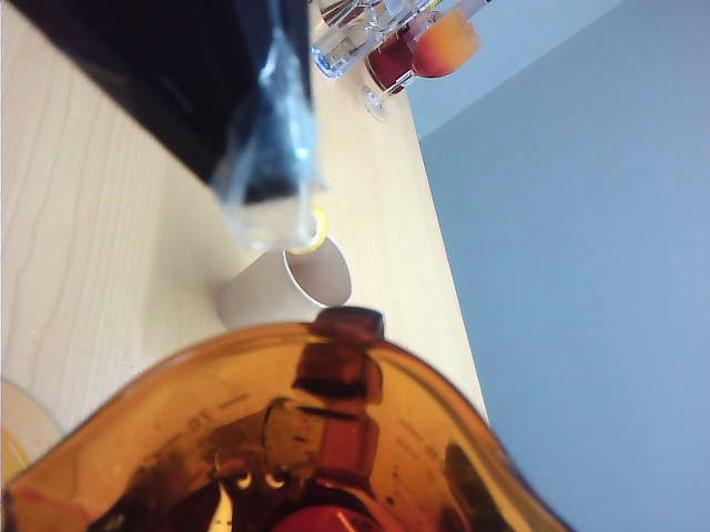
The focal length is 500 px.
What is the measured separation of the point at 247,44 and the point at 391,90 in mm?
912

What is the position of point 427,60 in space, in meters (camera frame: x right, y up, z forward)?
(0.105, 0.323, 0.800)

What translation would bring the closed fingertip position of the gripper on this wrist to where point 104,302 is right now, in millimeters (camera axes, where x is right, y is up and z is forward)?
(-163, 12, 243)

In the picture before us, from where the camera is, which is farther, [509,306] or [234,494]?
[509,306]

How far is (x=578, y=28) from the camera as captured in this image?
7.013 ft

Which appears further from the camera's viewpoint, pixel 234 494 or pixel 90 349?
pixel 90 349

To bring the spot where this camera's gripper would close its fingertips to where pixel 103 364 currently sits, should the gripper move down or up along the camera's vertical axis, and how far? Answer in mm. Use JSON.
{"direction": "down", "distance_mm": 26}

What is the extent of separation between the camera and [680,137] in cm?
170.1

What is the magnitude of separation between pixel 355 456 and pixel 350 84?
2.718ft

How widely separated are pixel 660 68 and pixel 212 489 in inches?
86.99

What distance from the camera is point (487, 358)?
1.897 metres

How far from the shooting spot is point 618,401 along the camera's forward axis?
1549 millimetres

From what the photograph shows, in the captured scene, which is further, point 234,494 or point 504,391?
point 504,391

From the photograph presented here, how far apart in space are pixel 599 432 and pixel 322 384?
1722 mm

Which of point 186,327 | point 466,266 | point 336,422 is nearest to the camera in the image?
point 336,422

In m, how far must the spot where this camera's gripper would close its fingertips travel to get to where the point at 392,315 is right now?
0.528

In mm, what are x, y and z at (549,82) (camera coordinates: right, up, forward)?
(806, 780, 2172)

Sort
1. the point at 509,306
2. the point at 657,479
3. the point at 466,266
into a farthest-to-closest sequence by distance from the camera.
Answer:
1. the point at 466,266
2. the point at 509,306
3. the point at 657,479

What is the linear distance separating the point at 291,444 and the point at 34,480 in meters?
0.038

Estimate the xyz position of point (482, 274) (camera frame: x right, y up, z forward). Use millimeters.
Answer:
(489, -40, 2045)

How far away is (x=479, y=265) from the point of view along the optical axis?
2065 millimetres

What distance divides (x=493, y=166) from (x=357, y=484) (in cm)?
224.8

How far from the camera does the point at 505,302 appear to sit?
192.8cm

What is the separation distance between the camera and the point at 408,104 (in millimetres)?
1045

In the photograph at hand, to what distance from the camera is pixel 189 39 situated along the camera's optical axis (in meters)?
0.053

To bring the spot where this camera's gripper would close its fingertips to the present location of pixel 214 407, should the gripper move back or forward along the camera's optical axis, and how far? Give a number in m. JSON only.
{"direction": "back", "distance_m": 0.019}

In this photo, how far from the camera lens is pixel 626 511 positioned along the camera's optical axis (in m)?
1.440
